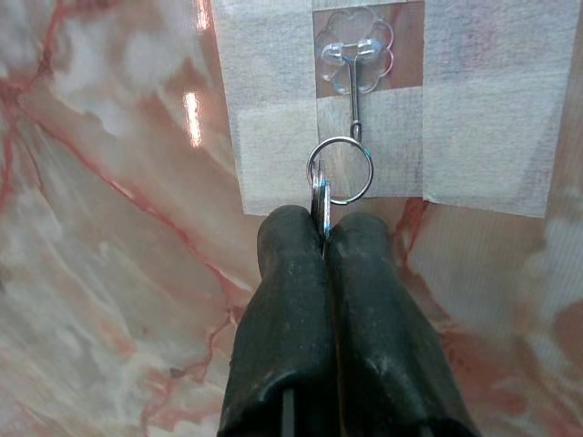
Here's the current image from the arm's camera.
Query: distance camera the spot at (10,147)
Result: ~17.8 cm
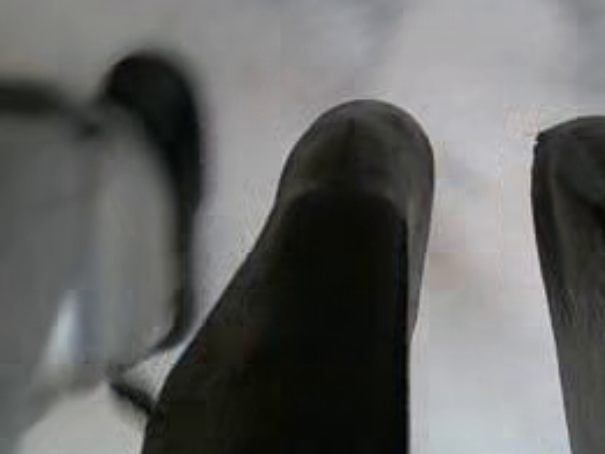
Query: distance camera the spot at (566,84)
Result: ~57.5 cm
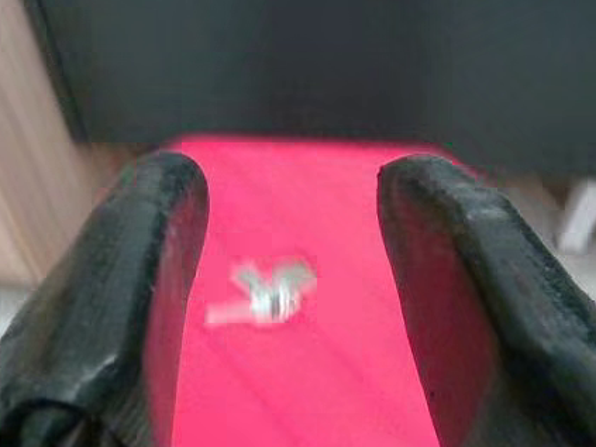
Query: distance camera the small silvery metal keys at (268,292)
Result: ~32.7 cm
